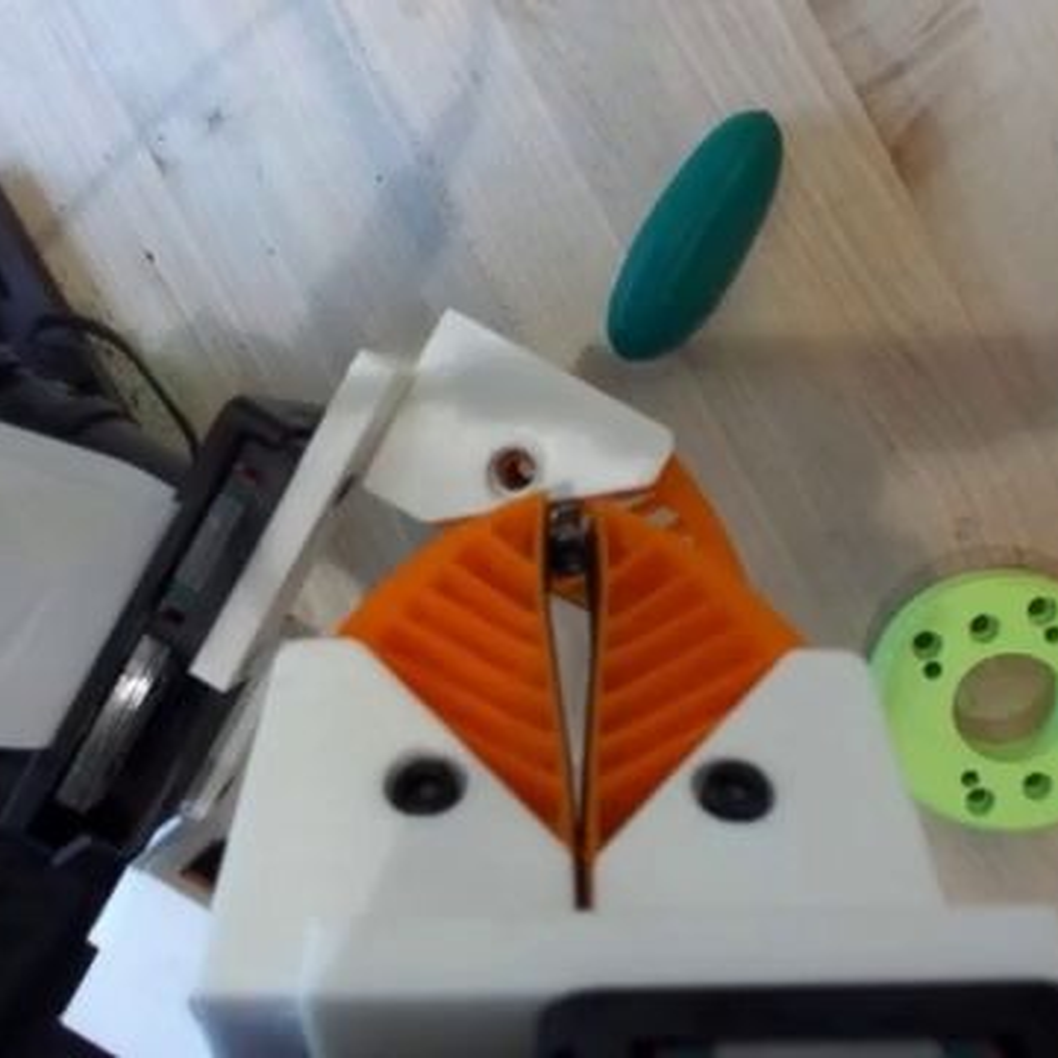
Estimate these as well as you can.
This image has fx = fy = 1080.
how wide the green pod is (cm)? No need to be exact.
3 centimeters
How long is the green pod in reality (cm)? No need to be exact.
9 centimeters
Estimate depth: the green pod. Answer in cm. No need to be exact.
34 centimeters
